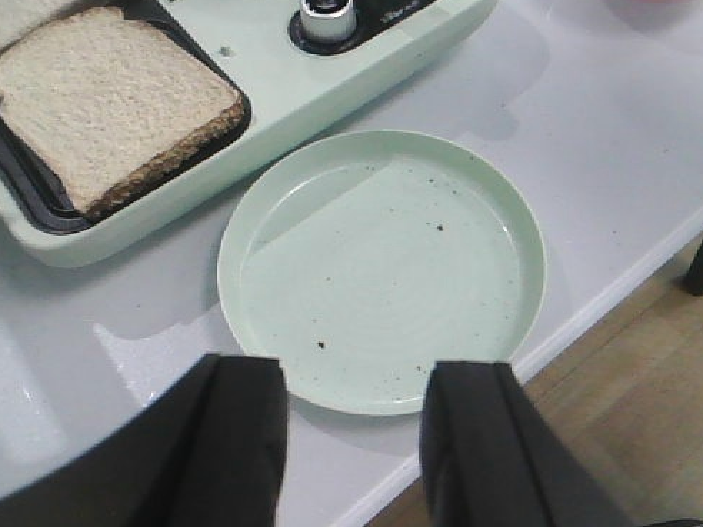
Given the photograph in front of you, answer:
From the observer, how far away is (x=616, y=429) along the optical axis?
1.154m

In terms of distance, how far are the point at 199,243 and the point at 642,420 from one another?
960 millimetres

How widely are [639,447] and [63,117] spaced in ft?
3.419

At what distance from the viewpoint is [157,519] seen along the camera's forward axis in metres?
0.077

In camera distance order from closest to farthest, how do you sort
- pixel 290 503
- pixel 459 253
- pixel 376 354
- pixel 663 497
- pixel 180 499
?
1. pixel 180 499
2. pixel 290 503
3. pixel 376 354
4. pixel 459 253
5. pixel 663 497

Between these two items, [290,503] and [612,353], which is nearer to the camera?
[290,503]

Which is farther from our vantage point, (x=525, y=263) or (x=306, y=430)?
(x=525, y=263)

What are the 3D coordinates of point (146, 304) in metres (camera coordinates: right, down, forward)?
(-0.121, 0.024, 0.415)

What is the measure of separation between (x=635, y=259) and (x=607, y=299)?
32 mm

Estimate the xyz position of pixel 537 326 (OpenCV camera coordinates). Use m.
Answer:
(0.104, 0.035, 0.393)

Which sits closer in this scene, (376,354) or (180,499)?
(180,499)

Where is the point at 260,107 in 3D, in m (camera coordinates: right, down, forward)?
(-0.053, -0.091, 0.406)

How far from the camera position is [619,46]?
0.494 metres

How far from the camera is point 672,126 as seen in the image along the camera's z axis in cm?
45.6

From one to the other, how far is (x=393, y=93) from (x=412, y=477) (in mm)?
260

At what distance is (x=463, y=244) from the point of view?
1.364 ft

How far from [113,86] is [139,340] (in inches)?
5.74

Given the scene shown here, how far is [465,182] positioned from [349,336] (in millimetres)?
124

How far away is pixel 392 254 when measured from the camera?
41.6cm

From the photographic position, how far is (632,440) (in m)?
1.143

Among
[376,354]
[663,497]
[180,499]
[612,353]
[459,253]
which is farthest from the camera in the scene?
[612,353]

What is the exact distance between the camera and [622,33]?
500mm

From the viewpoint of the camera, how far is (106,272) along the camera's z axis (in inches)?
16.82
